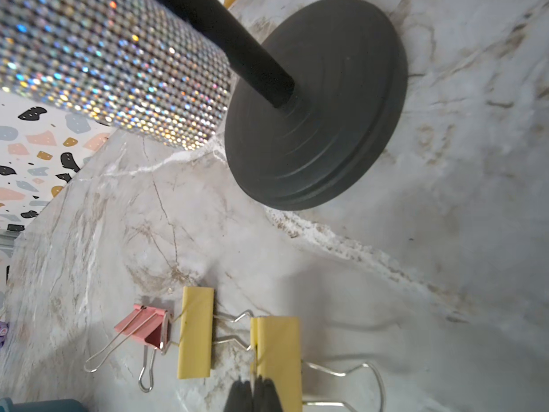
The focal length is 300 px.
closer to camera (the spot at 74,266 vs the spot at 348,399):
the spot at 348,399
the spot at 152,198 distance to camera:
11 inches
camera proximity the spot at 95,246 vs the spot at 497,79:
the spot at 497,79
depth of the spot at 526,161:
4 inches
